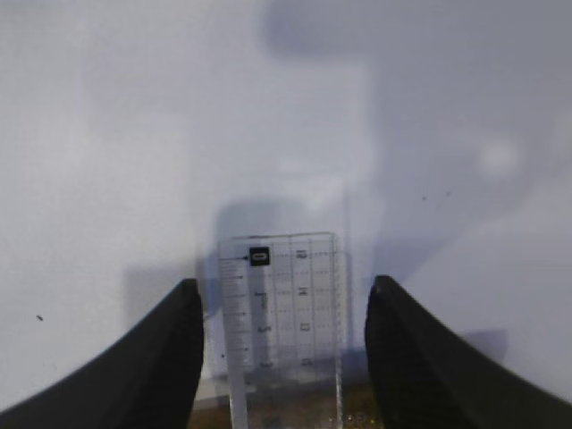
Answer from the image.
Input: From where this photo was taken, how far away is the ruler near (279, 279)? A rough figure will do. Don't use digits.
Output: Twelve centimetres
